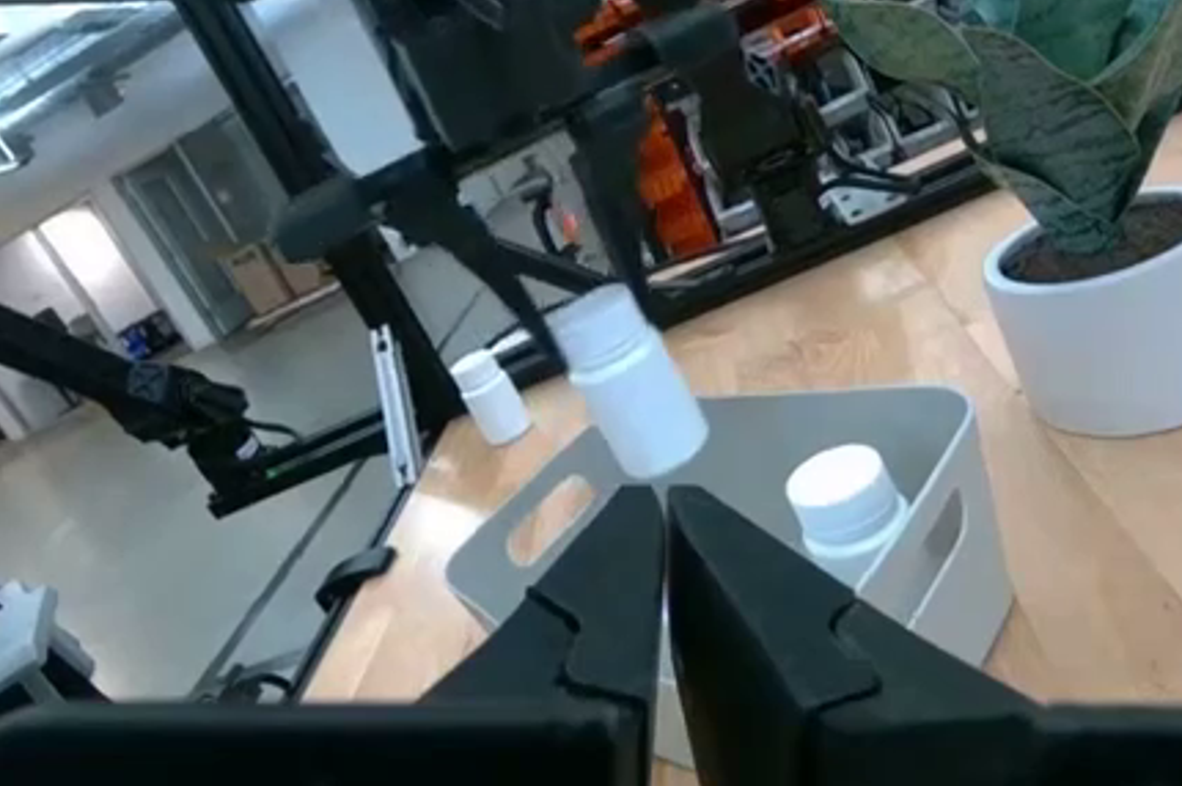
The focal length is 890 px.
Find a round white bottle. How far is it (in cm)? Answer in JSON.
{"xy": [848, 501], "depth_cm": 30.7}
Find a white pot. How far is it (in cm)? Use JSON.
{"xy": [1133, 339], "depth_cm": 35.7}
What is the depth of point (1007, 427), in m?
0.43
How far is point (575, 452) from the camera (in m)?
0.45
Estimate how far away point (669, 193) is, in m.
3.24
